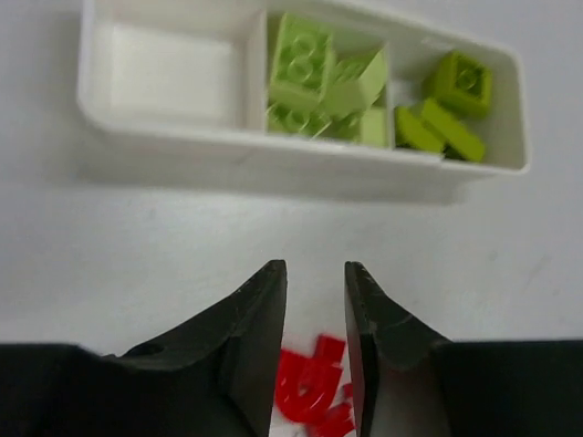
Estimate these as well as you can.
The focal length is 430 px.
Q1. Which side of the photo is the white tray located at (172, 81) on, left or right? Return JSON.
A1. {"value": "left"}

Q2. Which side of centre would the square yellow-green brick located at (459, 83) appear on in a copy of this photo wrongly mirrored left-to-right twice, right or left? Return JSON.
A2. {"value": "right"}

